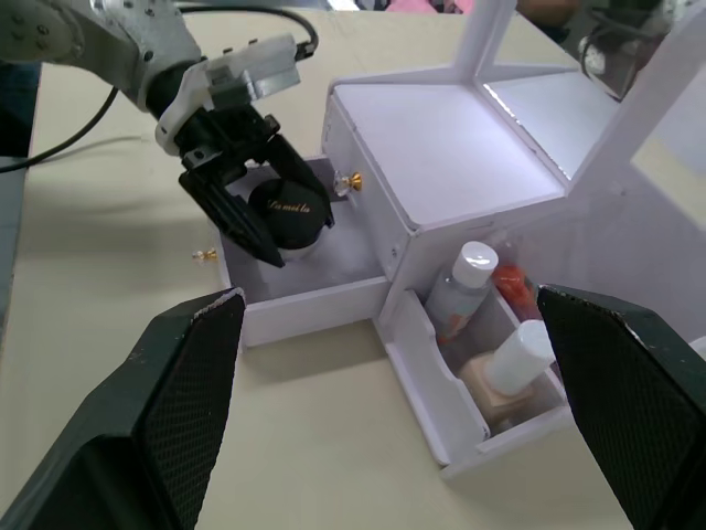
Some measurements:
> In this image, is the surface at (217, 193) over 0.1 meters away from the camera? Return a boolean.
True
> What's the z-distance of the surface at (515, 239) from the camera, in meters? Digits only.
0.296
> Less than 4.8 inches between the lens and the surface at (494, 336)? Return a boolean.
False
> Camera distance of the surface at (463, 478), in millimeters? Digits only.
291
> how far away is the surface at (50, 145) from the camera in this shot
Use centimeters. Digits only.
41.7
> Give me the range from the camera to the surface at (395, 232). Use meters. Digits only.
0.283
